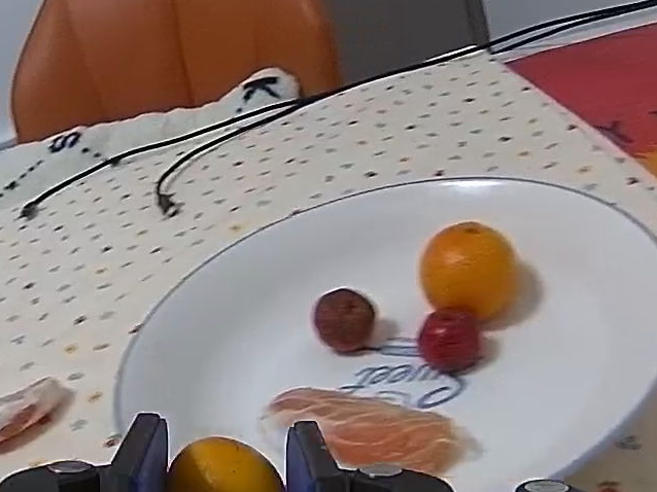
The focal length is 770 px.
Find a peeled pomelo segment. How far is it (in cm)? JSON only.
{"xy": [367, 432], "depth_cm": 23.5}
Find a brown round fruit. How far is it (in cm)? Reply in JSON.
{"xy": [344, 320], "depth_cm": 30.3}
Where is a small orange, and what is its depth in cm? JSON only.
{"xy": [470, 265], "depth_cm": 28.5}
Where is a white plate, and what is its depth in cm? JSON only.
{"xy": [590, 330], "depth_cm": 25.9}
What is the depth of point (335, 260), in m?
0.35
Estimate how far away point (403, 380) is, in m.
0.28
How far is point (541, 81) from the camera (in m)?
0.53
